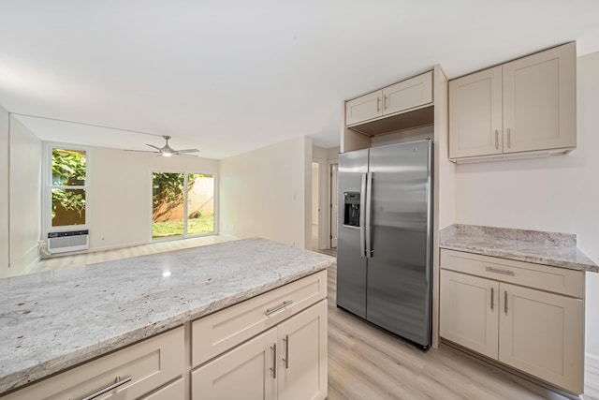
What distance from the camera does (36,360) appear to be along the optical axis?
1.80 ft

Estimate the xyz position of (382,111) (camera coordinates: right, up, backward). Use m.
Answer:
(0.87, 0.93, -2.32)

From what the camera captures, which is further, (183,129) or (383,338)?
(183,129)

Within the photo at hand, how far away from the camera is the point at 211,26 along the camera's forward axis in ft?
5.12

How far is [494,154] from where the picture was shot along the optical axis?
193cm

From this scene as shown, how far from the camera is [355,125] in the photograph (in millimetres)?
2611

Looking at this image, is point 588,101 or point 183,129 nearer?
point 588,101

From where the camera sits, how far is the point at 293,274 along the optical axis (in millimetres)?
1148

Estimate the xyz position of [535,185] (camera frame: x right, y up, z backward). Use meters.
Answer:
(2.10, 0.13, -1.98)

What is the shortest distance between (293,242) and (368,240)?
2.59m

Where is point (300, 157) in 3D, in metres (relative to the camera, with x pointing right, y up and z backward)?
(0.03, 0.84, -4.45)

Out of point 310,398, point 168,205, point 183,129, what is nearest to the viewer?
point 310,398

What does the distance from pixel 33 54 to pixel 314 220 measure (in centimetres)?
727

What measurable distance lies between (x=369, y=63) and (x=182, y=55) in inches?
63.3

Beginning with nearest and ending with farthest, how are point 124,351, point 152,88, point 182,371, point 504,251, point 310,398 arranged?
point 124,351 → point 182,371 → point 310,398 → point 504,251 → point 152,88

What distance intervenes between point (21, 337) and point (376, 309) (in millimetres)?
2315

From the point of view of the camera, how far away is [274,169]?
5160mm

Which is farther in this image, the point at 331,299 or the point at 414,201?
the point at 331,299

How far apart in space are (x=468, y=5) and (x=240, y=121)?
3003 millimetres

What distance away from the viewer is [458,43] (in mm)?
1688

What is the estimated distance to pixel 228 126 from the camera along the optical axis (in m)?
3.90

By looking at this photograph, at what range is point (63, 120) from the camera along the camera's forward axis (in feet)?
11.5

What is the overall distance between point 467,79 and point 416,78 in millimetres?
464
